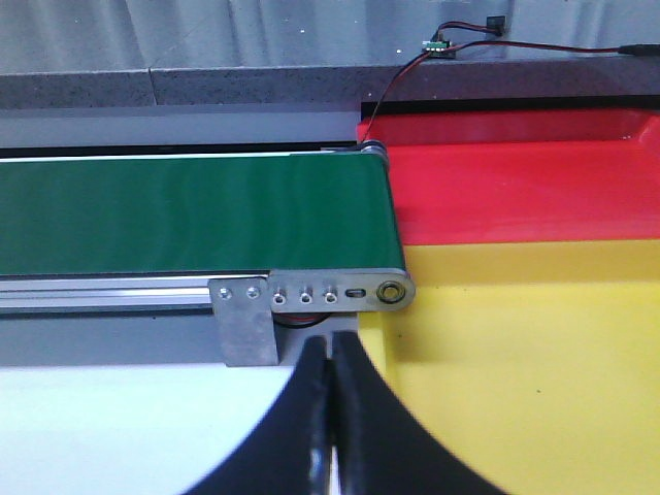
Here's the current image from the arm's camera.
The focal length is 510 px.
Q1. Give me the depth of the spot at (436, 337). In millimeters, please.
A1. ~327 millimeters

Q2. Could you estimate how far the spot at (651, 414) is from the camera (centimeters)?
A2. ~27.4 centimeters

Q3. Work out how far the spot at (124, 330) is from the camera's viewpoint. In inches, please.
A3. ~13.7 inches

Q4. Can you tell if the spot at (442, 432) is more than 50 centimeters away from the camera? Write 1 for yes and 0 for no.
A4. 0

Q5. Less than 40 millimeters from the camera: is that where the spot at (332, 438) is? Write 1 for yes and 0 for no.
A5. 0

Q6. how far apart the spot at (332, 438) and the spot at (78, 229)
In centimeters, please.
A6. ~28.2 centimeters

